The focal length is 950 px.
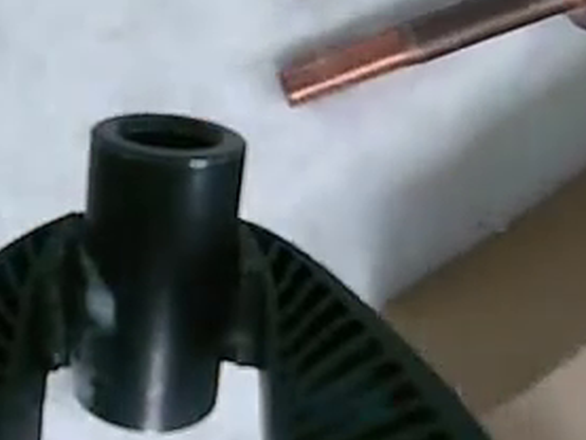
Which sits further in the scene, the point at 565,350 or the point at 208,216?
the point at 565,350

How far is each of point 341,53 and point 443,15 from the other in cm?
2.3

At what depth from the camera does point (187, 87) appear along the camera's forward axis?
0.200 metres

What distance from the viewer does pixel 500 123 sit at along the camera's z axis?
21.3 cm

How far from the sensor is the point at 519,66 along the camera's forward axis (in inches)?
8.27

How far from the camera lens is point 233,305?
12.5 cm

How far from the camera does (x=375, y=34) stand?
20.3 cm

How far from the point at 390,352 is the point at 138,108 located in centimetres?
10.7

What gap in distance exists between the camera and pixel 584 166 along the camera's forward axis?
0.219 meters

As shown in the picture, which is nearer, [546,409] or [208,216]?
[208,216]

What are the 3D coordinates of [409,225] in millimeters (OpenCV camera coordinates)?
(26, 1, 216)

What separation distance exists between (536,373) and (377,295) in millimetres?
37

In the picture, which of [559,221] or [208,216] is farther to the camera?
[559,221]

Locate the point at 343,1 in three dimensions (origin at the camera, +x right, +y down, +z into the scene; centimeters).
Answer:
(1.1, -4.6, 20.0)

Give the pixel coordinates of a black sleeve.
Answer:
(168, 197)

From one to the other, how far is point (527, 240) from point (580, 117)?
0.030m

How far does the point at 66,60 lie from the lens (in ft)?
0.637

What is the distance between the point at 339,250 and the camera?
21.6 centimetres
